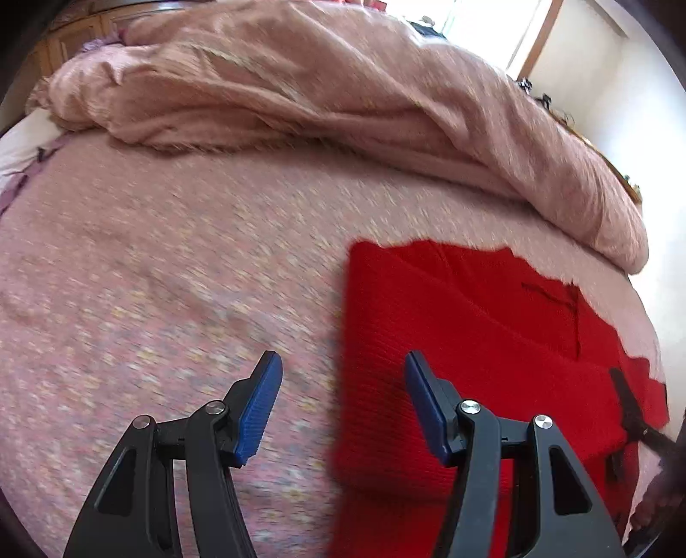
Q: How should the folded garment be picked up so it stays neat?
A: Grip all the layers together and lift slowly
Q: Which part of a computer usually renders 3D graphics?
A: The graphics processor (GPU)
Q: What's the straight distance from the spot at x=509, y=348 over to the bed at x=171, y=266 in cm? Tell me briefly.
A: Around 24.9cm, point to point.
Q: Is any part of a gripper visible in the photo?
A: Yes, dark gripper jaws can be seen near the bottom.
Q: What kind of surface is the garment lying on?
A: A bed with a patterned pink cover
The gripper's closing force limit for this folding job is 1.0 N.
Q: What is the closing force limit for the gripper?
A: 1.0 N
Q: Can you tell how far the spot at x=137, y=166 is from the camera in cm? Tell me briefly.
A: Close to 20.8cm.
